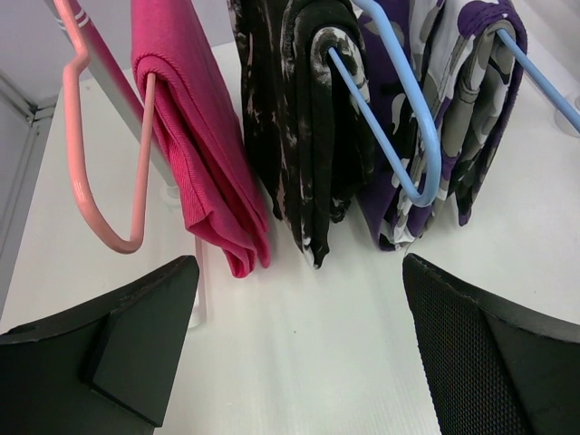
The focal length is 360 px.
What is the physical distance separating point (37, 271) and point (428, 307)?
20.72 inches

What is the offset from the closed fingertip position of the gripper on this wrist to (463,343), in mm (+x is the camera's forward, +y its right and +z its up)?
(-57, 44, -14)

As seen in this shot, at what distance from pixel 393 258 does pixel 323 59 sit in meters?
0.262

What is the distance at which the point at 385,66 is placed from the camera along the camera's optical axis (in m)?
0.356

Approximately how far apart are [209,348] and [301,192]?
209 mm

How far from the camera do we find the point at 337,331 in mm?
372

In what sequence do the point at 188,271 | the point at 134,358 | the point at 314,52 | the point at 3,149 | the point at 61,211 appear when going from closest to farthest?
the point at 134,358 → the point at 188,271 → the point at 314,52 → the point at 61,211 → the point at 3,149

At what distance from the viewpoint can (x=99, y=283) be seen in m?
0.446

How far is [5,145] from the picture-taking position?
0.623m

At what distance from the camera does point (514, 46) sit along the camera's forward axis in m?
0.173

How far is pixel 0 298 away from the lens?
1.545 ft

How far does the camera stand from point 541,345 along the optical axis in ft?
0.206

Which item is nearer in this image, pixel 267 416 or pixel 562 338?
pixel 562 338

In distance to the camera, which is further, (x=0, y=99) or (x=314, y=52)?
(x=0, y=99)

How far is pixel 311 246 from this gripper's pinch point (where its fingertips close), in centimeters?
19.2

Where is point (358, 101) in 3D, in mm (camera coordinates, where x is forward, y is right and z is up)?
(155, 28, 51)

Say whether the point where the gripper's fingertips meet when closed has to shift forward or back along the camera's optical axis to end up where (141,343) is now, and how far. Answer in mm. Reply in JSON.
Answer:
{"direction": "back", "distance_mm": 49}

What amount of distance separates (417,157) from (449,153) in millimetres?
25

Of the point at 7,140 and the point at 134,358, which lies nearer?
the point at 134,358

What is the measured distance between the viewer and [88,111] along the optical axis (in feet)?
2.037

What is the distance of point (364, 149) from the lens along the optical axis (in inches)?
11.83

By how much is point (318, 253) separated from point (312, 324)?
0.090 metres

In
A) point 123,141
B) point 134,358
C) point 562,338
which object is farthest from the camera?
point 123,141

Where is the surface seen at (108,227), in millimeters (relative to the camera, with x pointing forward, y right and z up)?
(97, -52, -3)

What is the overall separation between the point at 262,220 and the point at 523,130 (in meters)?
0.365

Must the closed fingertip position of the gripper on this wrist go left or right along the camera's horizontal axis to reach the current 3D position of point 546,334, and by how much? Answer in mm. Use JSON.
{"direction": "right", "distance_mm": 47}

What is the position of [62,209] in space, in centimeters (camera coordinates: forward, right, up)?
(51.7, -34.2, 1.2)
